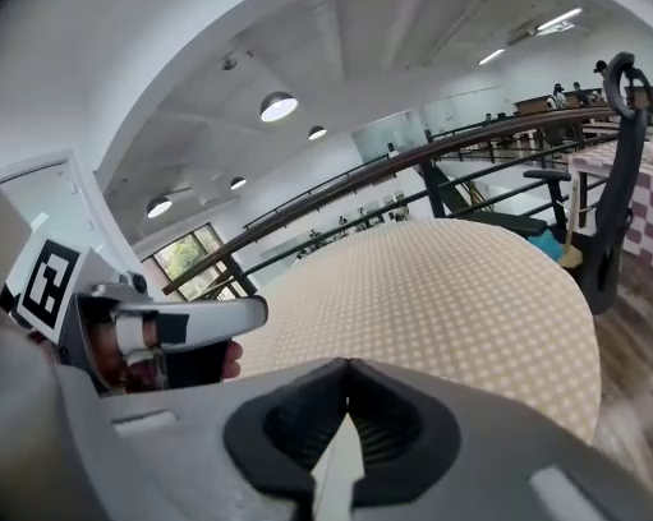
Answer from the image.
Operator: What is the distance between the point at (x=311, y=203) and the point at (x=515, y=307), measured point to point?
[a] 2093 millimetres
[b] 977 millimetres
Robot: [b] 977 millimetres
Operator: What is the distance between the point at (x=317, y=174) and the point at (x=513, y=377), measured point to point?
[a] 7440 millimetres
[b] 16159 millimetres
[c] 35092 millimetres
[d] 3426 millimetres
Robot: [a] 7440 millimetres
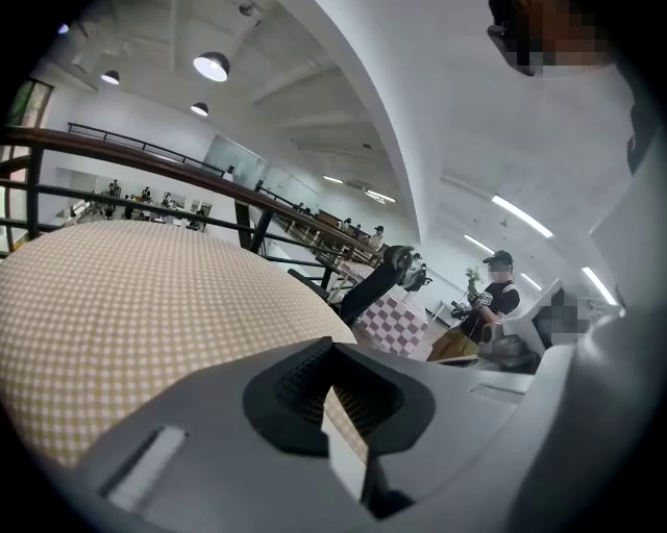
Operator: What is the distance between the point at (x=427, y=325) and the point at (x=217, y=152), measured point to point?
[a] 17840 millimetres
[b] 8020 millimetres
[c] 11962 millimetres
Robot: [b] 8020 millimetres
Operator: What is the distance between the point at (x=331, y=270) and the point at (x=448, y=140), measured point to point?
[a] 3485 millimetres
[b] 2045 millimetres
Robot: [a] 3485 millimetres
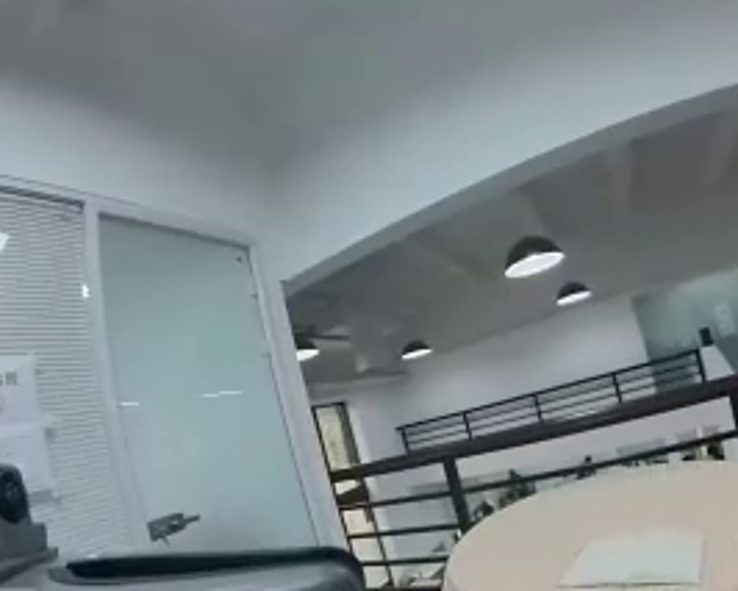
Operator: What is the distance between the point at (x=417, y=428) and the point at (x=129, y=187), measured point to point?
[a] 16774 millimetres
[b] 35375 millimetres
[c] 7954 millimetres
Robot: [c] 7954 millimetres
Operator: What is the distance between the point at (x=306, y=348) and the point at (x=572, y=212), measured point to point?
[a] 2829 millimetres
[b] 8081 millimetres
[c] 4781 millimetres
Robot: [c] 4781 millimetres
